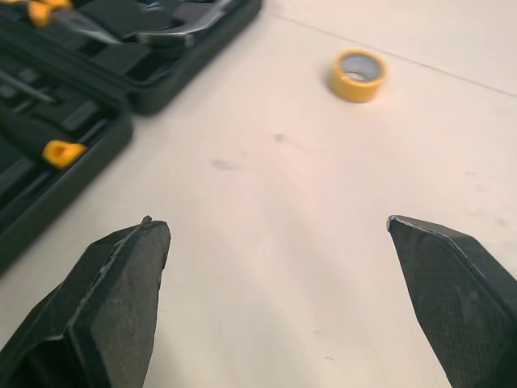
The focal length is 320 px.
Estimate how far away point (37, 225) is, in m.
0.184
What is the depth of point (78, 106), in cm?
22.5
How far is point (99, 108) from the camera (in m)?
0.226
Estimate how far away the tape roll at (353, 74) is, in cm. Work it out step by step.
Actual size ≈ 4.2 cm
Edges: (333, 68), (381, 84)
Apparent size = sqrt((381 - 333)^2 + (84 - 68)^2) = 51 px
Depth = focal length * actual size / apparent size = 320 * 4.2 / 51 = 26.4 cm
